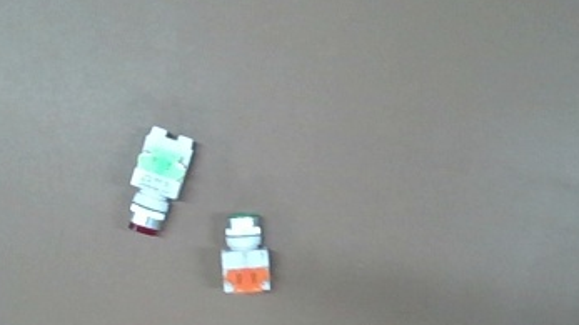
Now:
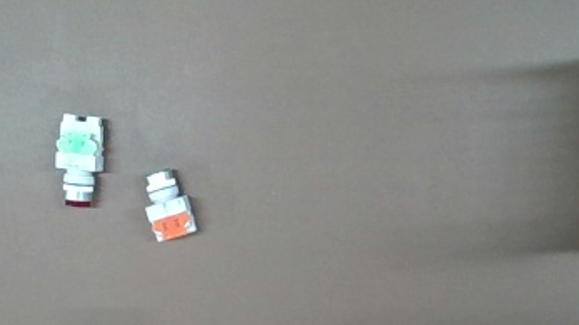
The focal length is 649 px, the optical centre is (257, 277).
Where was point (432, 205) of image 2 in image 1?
[522, 316]
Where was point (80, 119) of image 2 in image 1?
[171, 136]
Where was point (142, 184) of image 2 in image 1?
[220, 223]
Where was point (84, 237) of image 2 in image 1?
[137, 266]
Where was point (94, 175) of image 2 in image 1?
[168, 202]
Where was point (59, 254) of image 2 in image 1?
[103, 279]
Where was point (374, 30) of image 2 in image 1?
[508, 119]
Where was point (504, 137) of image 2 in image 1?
out of view
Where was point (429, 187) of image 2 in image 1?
[523, 296]
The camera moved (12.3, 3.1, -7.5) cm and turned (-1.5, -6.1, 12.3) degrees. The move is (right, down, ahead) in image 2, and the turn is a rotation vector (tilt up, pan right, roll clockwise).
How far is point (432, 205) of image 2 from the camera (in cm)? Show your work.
Match in image 1: (522, 316)
Lens distortion: small
Without the rotation = (522, 316) rotated by (1.5, 6.1, -12.3) degrees = (607, 233)
Disparity in x = 607 − 432 = 175 px
Pixels from centre = 607 − 257 = 350 px
Depth = (focal length × move right − pixels from centre × move ahead) / disparity = (649 × 12.3 − 350 × (-7.5)) / 175 = (7982.7 − (-2625)) / 175 = 10607.7 / 175 = 60.6 cm
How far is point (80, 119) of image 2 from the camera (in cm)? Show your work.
Match in image 1: (171, 136)
Lens distortion: small
Without the rotation = (171, 136) rotated by (1.5, 6.1, -12.3) degrees = (210, 134)
Disparity in x = 210 − 80 = 130 px
Pixels from centre = 210 − 257 = -47 px
Depth = (focal length × move right − pixels from centre × move ahead) / disparity = (649 × 12.3 − (-47) × (-7.5)) / 130 = (7982.7 − 352.5) / 130 = 7630.2 / 130 = 58.7 cm
